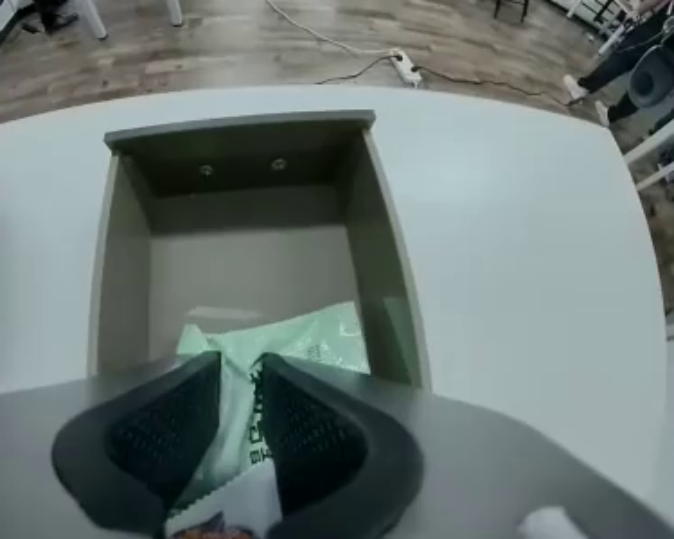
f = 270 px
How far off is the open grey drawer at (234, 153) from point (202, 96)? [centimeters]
Measured in 3D, the distance from point (202, 96) to the open grey drawer at (234, 153) is 8.9 cm.

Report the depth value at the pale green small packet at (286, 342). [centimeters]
The distance from the camera to the pale green small packet at (286, 342) is 12.4 cm.

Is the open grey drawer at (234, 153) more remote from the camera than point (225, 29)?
nope

